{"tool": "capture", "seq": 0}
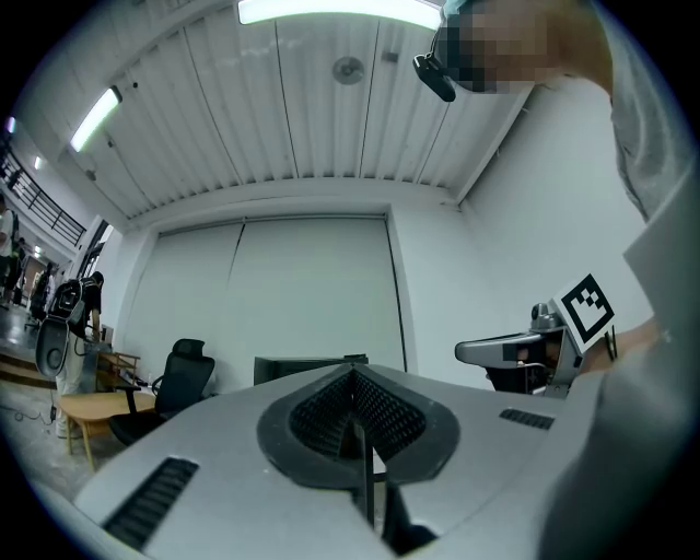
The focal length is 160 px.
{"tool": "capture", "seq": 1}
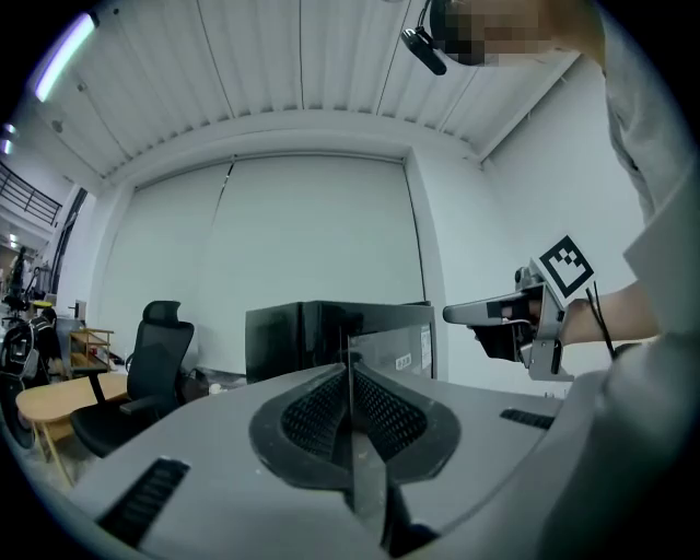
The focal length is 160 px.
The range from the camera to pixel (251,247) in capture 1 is 1.14 m.
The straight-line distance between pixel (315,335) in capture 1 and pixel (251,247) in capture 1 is 1.24 m.
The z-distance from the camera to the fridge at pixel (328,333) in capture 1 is 0.17 m.
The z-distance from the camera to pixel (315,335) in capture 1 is 0.17 m.
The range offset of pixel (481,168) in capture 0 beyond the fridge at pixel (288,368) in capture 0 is 0.85 m.
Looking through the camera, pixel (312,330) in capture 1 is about 0.17 m away.
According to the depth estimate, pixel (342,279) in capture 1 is 1.18 m from the camera.
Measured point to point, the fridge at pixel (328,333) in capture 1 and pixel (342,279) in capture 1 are 1.01 m apart.
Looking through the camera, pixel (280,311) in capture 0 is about 1.46 m away.
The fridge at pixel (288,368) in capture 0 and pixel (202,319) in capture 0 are 1.58 m apart.
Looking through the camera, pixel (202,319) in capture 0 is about 1.36 m away.
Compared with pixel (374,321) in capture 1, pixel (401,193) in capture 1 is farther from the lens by 1.23 m.
